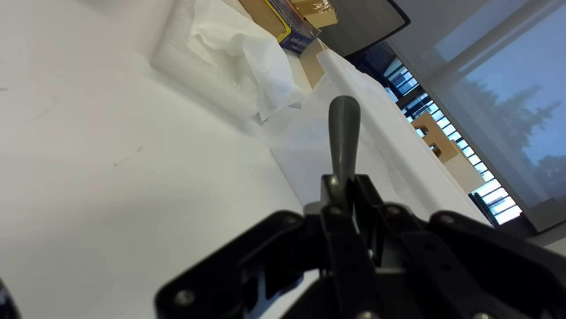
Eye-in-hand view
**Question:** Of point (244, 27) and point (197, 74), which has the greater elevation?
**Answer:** point (244, 27)

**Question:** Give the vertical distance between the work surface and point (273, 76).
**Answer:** 2.4 cm

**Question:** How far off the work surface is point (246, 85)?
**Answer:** 2.7 cm

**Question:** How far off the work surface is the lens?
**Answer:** 16.9 cm

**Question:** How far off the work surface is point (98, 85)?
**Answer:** 0.0 cm

